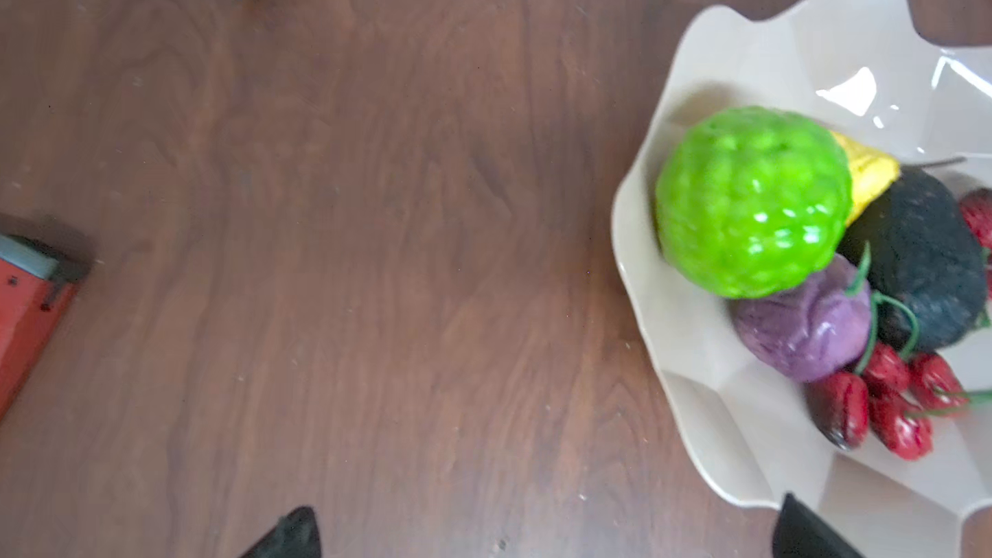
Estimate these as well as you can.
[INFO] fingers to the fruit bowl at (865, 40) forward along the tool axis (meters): 0.202
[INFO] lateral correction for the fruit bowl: right
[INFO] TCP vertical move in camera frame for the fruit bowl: up
